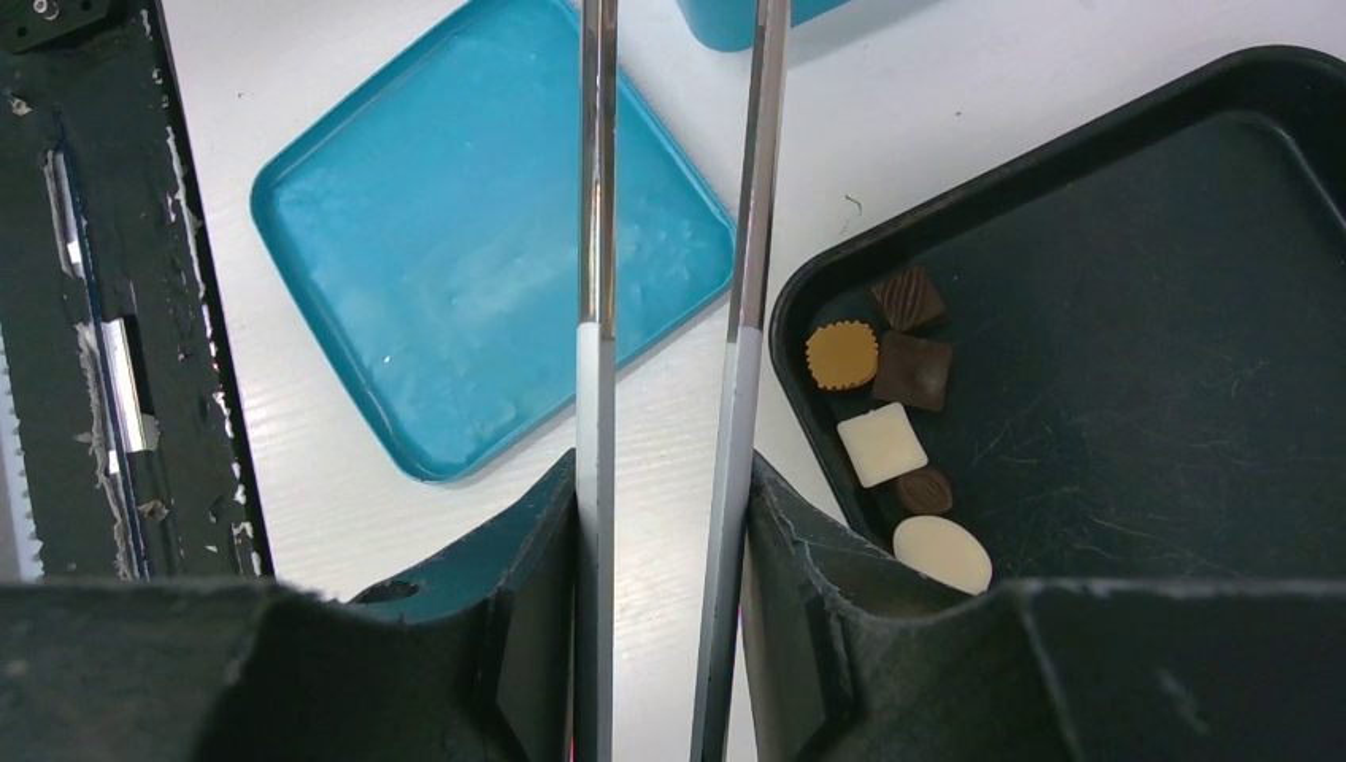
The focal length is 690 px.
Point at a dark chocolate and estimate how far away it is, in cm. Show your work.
Pixel: (913, 357)
Opposite edges: (880, 363), (947, 377)
Size in pixels = √((947 − 880)² + (377 − 363)²) = 68 px
Physical size ≈ 2.6 cm
Distance = focal length × physical size / size in pixels = 690 × 2.6 / 68 = 26.4 cm
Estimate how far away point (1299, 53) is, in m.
0.255
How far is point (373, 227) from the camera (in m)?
0.331
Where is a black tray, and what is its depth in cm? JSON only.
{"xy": [1134, 440], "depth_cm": 27.2}
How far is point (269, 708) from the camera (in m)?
0.034
